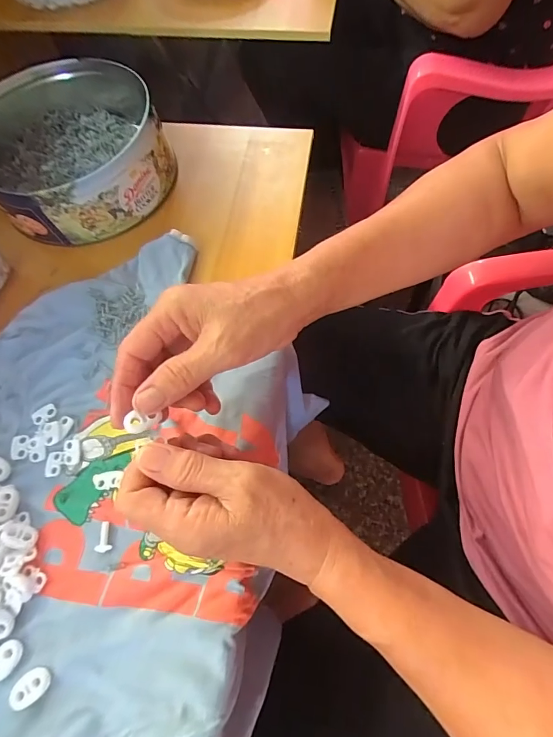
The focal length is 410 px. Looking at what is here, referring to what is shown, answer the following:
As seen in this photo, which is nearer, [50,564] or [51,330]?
[50,564]

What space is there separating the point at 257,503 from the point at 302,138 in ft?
1.35

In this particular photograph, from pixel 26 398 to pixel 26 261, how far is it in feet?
0.54

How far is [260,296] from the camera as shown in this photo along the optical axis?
25.2cm

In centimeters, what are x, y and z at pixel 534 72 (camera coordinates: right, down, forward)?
(36.7, -42.1, 53.3)

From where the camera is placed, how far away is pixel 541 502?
0.884ft

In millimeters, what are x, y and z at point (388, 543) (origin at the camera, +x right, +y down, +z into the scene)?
(208, 319, 772)

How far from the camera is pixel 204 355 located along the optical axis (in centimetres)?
24.4

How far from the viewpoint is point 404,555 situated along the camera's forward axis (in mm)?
457

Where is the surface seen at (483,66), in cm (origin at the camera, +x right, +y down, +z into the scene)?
(30.4, -44.3, 55.2)

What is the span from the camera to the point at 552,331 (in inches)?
12.58

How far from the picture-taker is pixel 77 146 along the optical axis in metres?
0.45

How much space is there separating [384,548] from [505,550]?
1.597ft

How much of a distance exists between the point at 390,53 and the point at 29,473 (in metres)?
0.81

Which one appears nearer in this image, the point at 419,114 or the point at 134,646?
the point at 134,646

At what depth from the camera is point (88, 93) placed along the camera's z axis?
469 millimetres

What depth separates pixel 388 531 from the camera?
2.557 feet

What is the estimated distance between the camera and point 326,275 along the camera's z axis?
26.4 centimetres

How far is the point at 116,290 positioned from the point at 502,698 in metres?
0.39

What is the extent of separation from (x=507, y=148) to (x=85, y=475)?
1.323 ft

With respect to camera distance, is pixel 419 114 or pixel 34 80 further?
pixel 419 114

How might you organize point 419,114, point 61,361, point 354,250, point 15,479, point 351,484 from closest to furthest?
point 354,250
point 15,479
point 61,361
point 419,114
point 351,484

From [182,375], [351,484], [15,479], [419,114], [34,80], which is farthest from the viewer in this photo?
[351,484]
